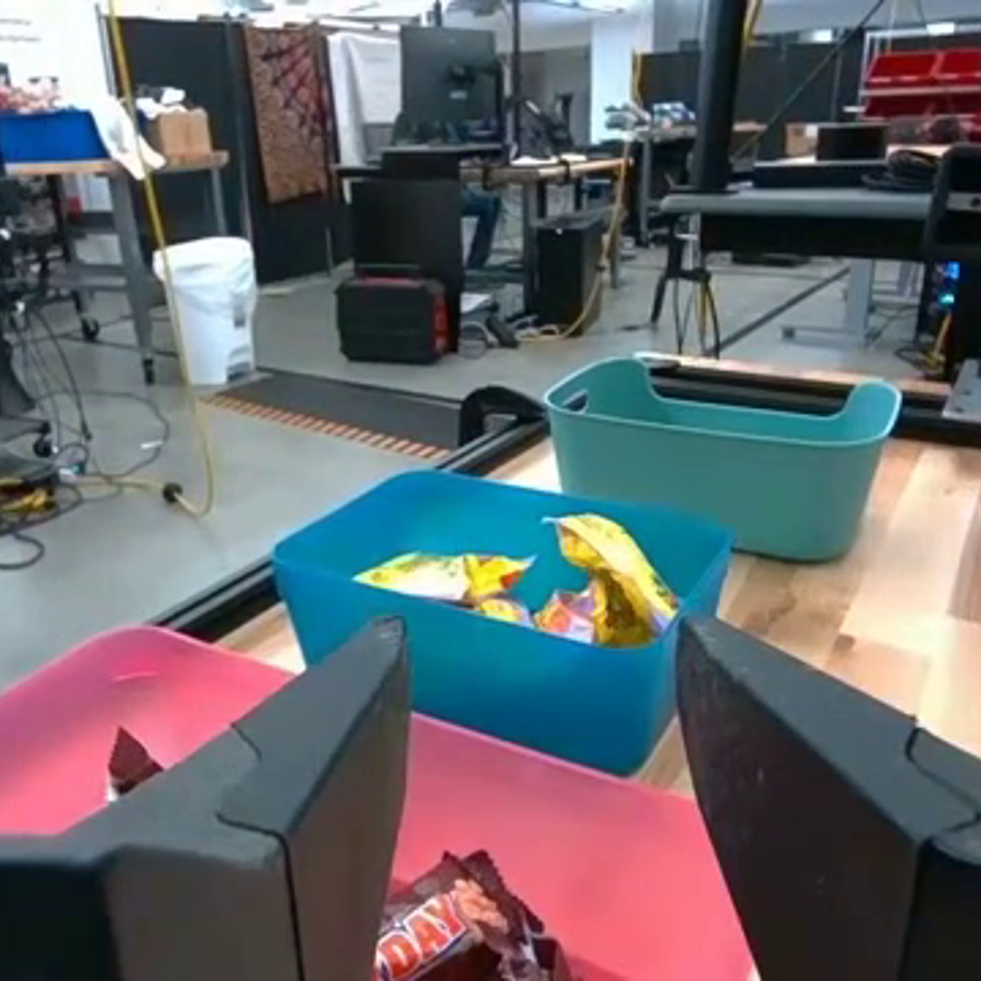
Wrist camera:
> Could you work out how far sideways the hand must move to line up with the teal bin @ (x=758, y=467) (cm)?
Right by 15.0cm
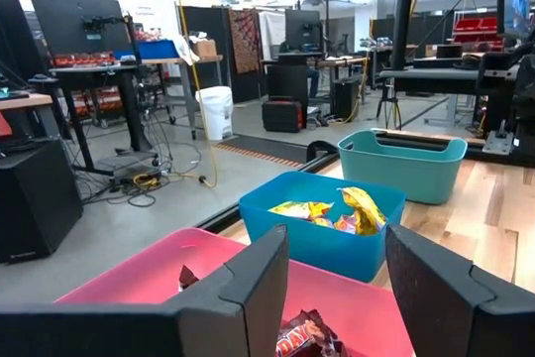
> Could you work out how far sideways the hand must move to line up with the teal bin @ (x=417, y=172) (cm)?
Right by 15.3cm
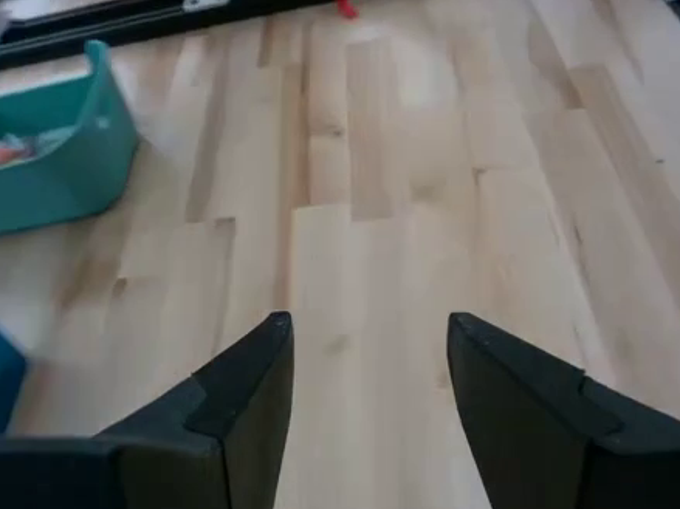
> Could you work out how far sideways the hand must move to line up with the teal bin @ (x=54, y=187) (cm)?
Left by 21.1cm
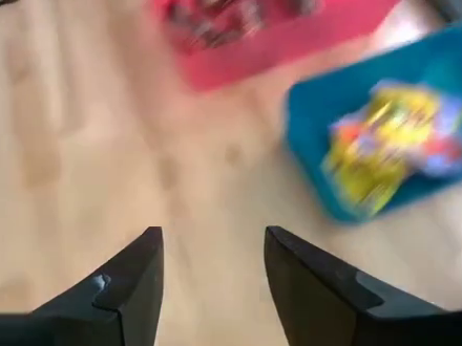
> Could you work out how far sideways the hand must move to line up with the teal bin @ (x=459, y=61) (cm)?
Right by 23.0cm
